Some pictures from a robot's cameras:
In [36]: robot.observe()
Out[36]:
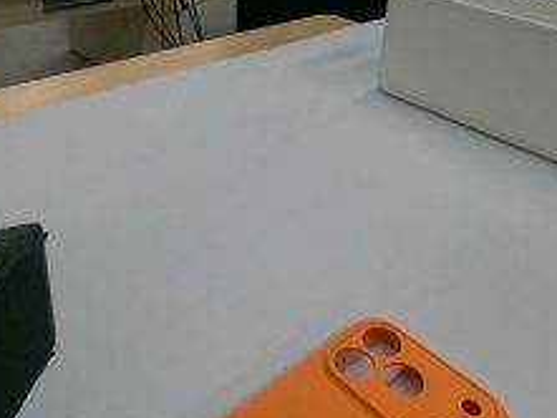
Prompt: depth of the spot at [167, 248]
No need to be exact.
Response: Roughly 0.29 metres.

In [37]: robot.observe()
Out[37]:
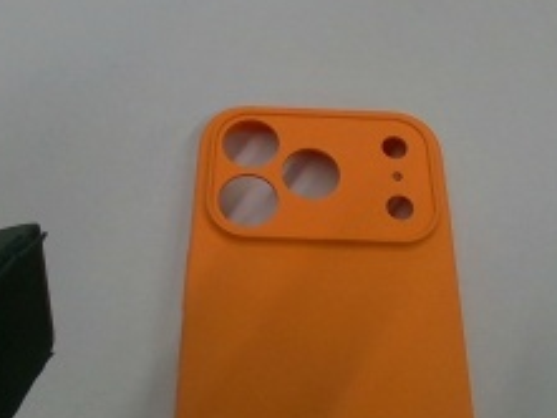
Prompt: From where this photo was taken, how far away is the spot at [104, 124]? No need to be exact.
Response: Somewhere near 0.18 metres.

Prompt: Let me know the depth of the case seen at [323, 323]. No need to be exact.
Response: Close to 0.15 metres.

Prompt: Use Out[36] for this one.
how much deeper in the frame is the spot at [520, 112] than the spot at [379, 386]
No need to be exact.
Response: 0.20 metres behind.

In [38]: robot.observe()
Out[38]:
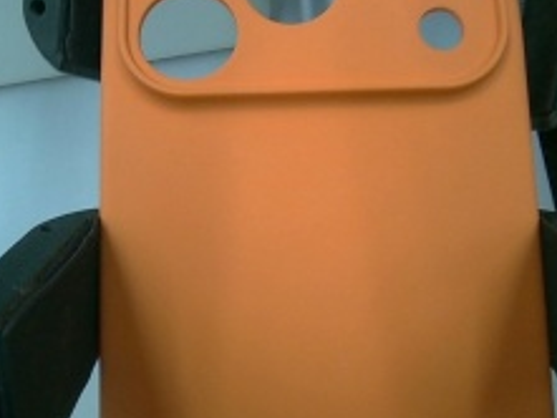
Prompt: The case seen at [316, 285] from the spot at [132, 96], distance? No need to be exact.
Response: Just about 0.04 metres.

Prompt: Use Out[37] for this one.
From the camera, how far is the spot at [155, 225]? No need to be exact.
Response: The depth is 0.17 metres.

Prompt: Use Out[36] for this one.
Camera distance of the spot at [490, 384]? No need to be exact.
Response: 0.24 metres.

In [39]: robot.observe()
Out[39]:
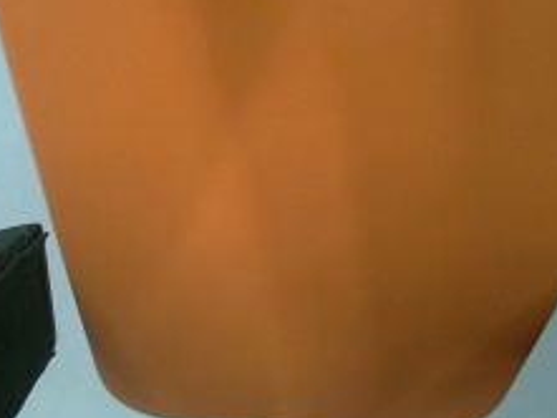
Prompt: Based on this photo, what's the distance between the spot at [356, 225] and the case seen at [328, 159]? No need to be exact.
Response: They're about 0.01 metres apart.

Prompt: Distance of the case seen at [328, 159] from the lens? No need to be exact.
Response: Approximately 0.07 metres.

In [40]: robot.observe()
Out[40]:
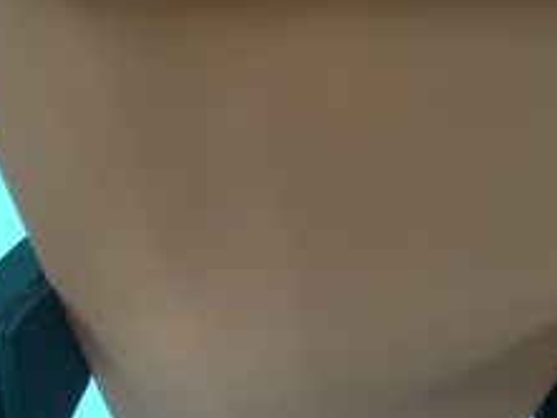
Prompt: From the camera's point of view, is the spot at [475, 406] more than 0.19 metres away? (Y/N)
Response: N.

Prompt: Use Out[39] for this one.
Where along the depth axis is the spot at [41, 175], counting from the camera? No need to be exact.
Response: About 0.07 metres from the camera.

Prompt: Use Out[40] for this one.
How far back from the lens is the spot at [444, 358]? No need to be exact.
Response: Looks like 0.08 metres.

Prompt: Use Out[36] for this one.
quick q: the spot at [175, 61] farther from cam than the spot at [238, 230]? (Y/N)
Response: Y.

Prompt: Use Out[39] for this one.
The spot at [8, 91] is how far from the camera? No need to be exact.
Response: Maybe 0.17 metres.

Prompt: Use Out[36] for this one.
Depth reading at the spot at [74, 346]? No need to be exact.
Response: Somewhere near 0.23 metres.

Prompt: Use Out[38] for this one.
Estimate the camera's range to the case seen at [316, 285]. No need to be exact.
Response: Close to 0.08 metres.

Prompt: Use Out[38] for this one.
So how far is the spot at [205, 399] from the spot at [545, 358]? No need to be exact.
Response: Around 0.05 metres.

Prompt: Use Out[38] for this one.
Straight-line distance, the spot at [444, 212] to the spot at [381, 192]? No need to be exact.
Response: My estimate is 0.01 metres.

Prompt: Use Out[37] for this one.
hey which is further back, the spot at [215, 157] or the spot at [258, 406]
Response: I think the spot at [215, 157].

